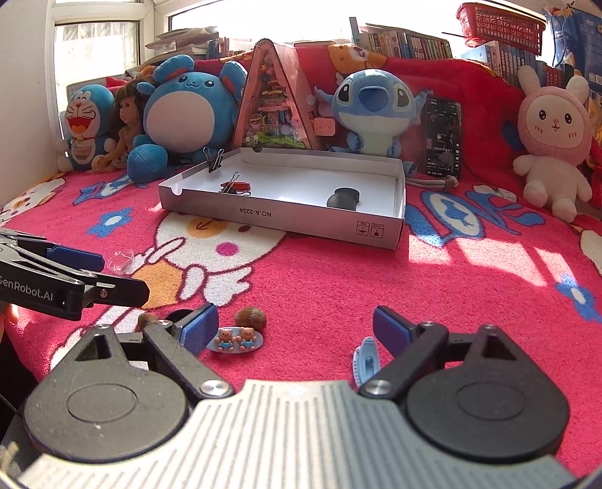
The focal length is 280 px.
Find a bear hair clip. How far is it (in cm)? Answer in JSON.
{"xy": [237, 338], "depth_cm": 16.6}
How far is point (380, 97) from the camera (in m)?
0.387
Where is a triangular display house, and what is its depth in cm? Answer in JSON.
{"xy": [276, 101], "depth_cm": 46.7}
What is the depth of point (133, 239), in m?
0.286
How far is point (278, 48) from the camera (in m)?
0.405
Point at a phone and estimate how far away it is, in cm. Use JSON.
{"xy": [442, 137], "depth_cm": 45.3}
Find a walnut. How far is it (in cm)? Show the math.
Position in the image: (251, 318)
Endpoints: (235, 313), (266, 322)
Apparent size = sqrt((266 - 235)^2 + (322 - 313)^2) = 32 px
Actual size: about 2.2 cm
Distance from the camera = focal length * actual size / apparent size = 280 * 2.2 / 32 = 19.2 cm
